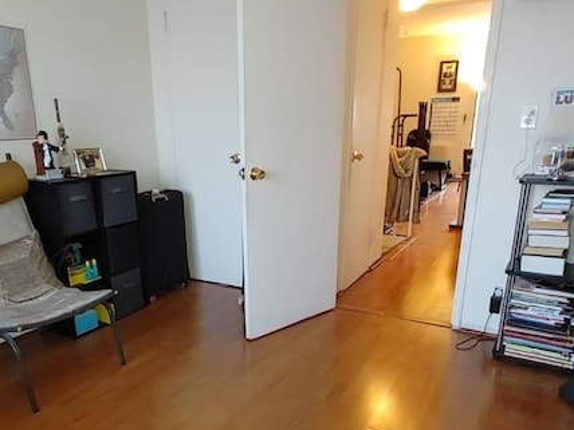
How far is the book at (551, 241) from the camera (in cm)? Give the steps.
Edges: (527, 240), (569, 240)
Actual size ≈ 19.4 cm
Apparent size = 569 - 527 = 42 px
Focal length ≈ 490 px
Distance = focal length * actual size / apparent size = 490 * 19.4 / 42 = 226.3 cm
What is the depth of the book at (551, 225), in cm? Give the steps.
Edges: (529, 224), (569, 225)
Actual size ≈ 18.6 cm
Apparent size = sqrt((569 - 529)^2 + (225 - 224)^2) = 40 px
Distance = focal length * actual size / apparent size = 490 * 18.6 / 40 = 227.8 cm
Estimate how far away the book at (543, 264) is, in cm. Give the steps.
Edges: (520, 262), (565, 267)
Actual size ≈ 20.9 cm
Apparent size = sqrt((565 - 520)^2 + (267 - 262)^2) = 45 px
Distance = focal length * actual size / apparent size = 490 * 20.9 / 45 = 227.6 cm
